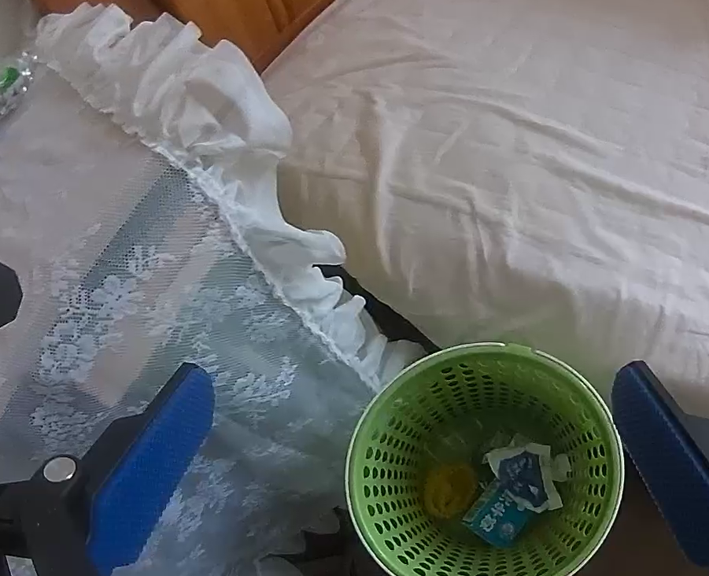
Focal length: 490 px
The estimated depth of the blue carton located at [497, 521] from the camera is 56.9 cm.
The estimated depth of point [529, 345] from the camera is 50.8 cm.
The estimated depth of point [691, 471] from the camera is 6.9 cm.
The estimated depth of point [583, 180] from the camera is 54.2 cm.
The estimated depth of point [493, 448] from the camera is 63.3 cm.
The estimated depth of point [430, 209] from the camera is 58.9 cm.
